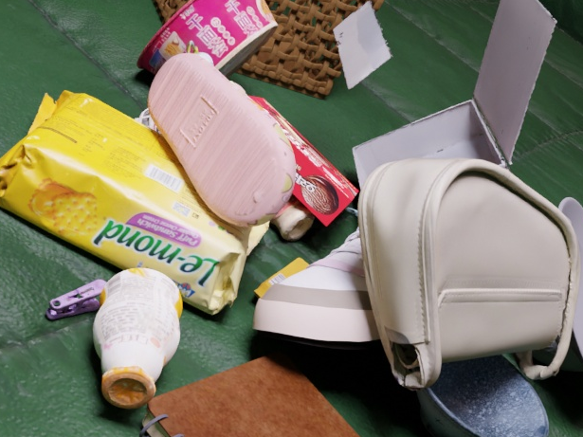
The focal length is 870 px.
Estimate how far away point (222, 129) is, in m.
0.73
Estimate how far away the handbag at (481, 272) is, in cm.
73.7
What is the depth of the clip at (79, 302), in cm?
65.6
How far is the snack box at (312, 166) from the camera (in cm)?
93.1
